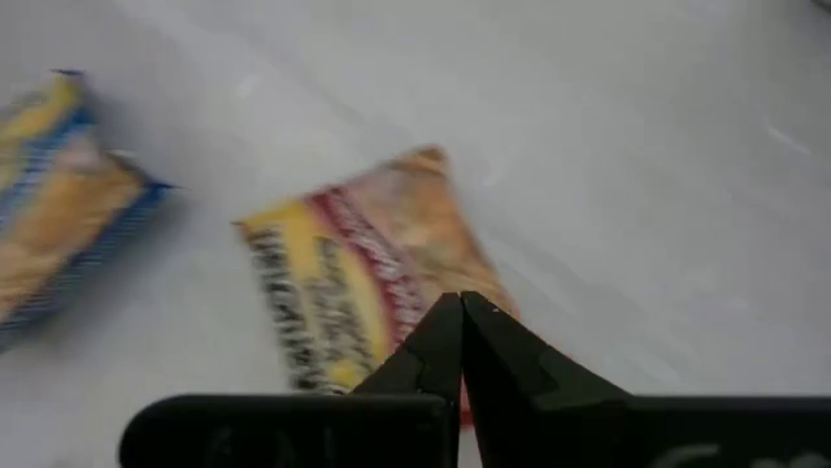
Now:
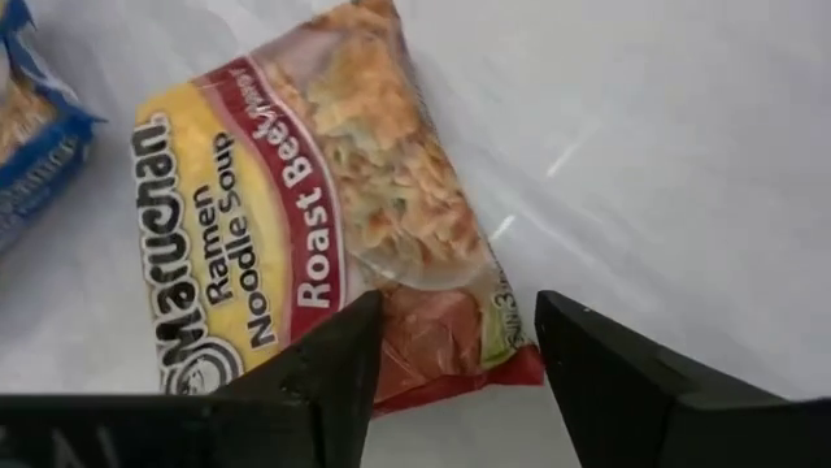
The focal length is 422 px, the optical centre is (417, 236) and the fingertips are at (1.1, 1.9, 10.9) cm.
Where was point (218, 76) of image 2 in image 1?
[319, 197]
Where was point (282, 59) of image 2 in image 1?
[369, 188]
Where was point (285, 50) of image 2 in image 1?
[371, 182]
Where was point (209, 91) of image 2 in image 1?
[312, 208]
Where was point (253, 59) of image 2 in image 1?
[347, 187]
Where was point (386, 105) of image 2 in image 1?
[451, 229]
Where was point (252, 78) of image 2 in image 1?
[346, 200]
